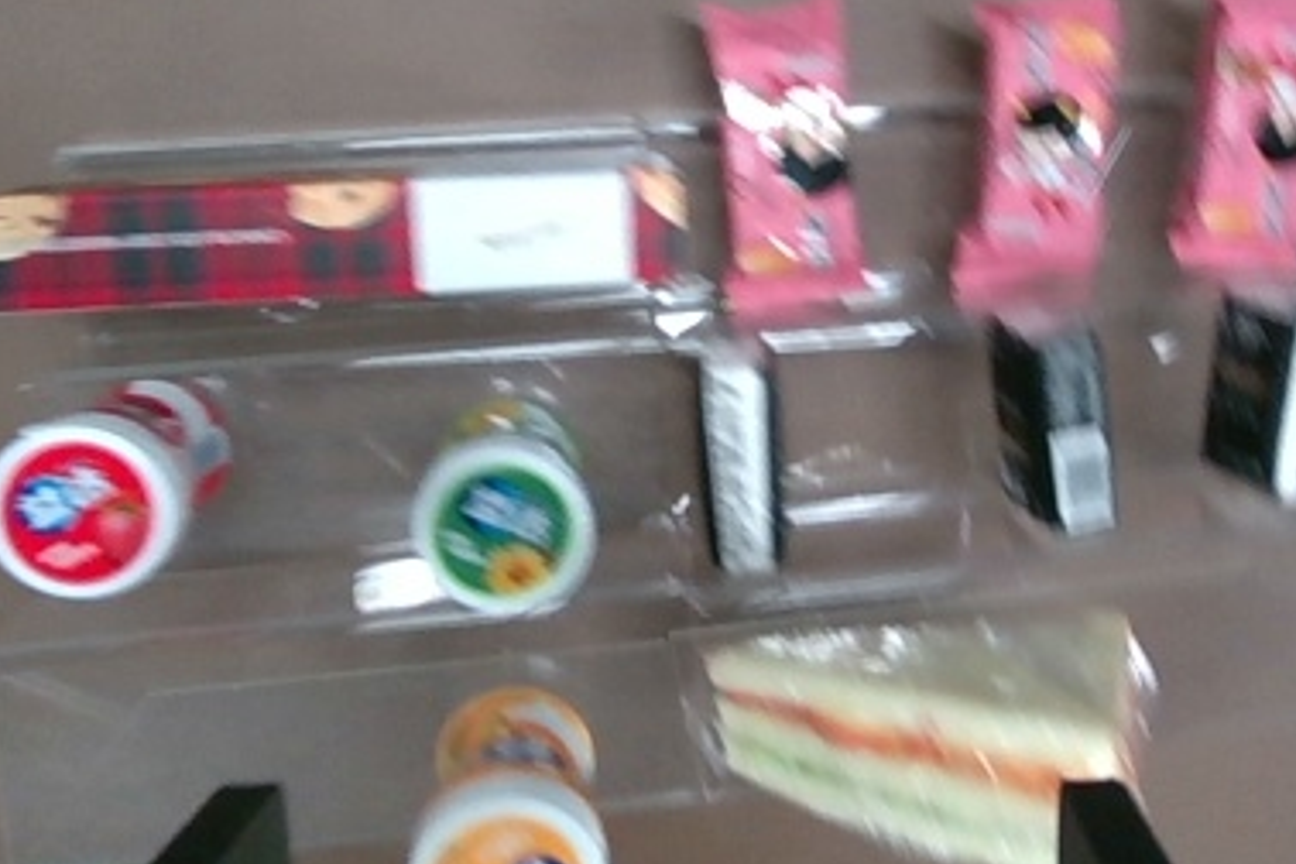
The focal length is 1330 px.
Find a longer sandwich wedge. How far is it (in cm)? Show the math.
Location: (927, 725)
Endpoints: (923, 623), (940, 862)
Size in the image = √((940 - 923)² + (862 - 623)²) = 240 px
Physical size ≈ 7.7 cm
Distance from the camera = focal length · physical size / size in the image = 1330 · 7.7 / 240 = 42.7 cm
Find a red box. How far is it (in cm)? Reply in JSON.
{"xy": [327, 238], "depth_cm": 45.4}
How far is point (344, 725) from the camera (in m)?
0.587
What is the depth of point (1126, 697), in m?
0.411
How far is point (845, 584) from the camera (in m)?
0.603
